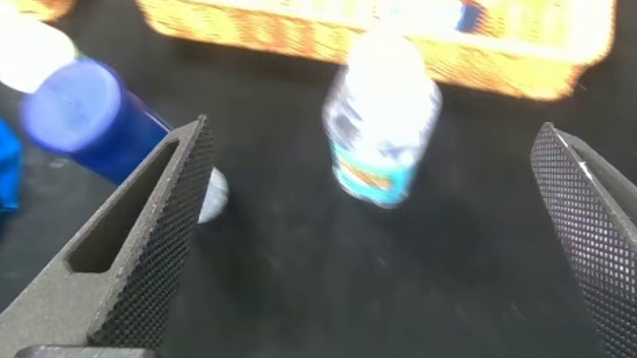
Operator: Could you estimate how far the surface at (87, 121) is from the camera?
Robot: Estimated at 20.7 cm.
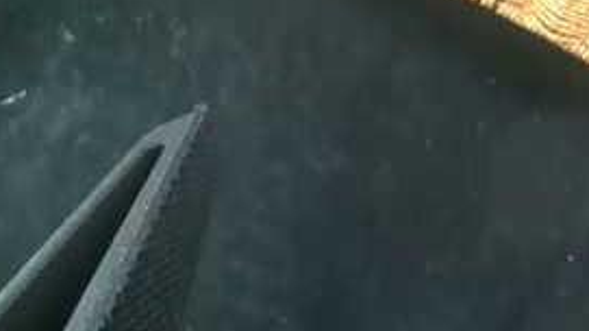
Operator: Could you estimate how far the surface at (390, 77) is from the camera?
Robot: Estimated at 29.6 cm.
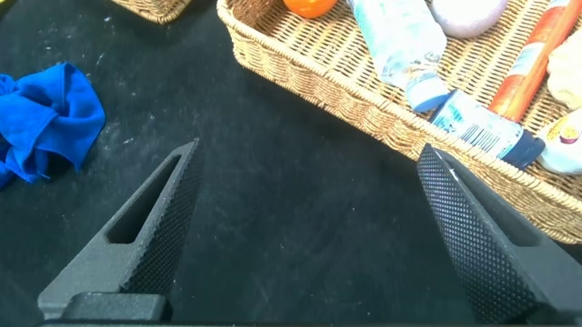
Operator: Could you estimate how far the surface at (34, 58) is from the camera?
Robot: Estimated at 36.5 cm.
